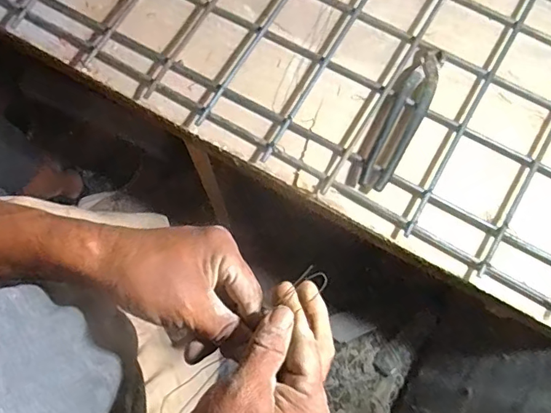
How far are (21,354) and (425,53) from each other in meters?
0.65

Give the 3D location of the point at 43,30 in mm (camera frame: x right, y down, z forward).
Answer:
(-349, -266, 736)

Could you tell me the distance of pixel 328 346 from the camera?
1.126ft

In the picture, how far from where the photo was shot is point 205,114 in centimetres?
70.2

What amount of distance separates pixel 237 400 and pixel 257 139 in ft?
1.58

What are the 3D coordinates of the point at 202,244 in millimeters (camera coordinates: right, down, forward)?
(-49, 25, 324)

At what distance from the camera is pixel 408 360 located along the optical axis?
1.24 meters

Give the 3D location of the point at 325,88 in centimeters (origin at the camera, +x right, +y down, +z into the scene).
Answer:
(7.4, -17.5, 72.4)

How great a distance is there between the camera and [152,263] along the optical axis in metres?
0.31

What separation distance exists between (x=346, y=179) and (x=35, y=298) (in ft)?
1.56

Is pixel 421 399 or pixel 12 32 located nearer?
pixel 12 32

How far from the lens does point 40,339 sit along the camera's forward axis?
270 millimetres

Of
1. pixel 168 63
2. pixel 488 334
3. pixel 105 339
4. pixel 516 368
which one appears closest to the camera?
pixel 105 339

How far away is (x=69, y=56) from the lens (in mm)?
743

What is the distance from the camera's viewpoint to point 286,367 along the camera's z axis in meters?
0.30

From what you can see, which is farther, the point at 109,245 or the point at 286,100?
the point at 286,100

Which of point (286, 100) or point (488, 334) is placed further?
point (488, 334)

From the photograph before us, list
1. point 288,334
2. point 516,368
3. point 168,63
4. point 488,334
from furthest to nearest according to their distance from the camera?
point 488,334, point 516,368, point 168,63, point 288,334

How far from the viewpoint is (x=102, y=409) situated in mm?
309

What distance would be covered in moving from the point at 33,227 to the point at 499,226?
58.8 centimetres

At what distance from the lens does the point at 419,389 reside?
1.08 meters

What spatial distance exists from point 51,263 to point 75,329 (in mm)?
46

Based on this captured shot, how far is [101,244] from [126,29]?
52.0cm
